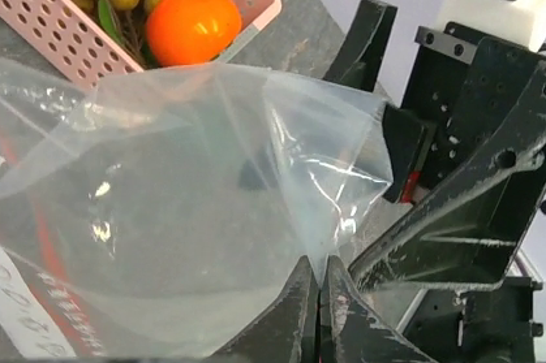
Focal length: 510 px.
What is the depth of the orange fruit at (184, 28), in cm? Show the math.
Real size ≈ 8.0 cm
Edge pixels: (149, 46), (235, 3)
Size in the image = √((235 − 149)² + (46 − 3)²) = 96 px
Depth = focal length × real size ÷ size in the image = 510 × 8.0 ÷ 96 = 42.5 cm
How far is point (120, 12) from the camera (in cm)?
42.3
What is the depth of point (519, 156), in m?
0.200
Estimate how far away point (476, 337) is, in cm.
48.5
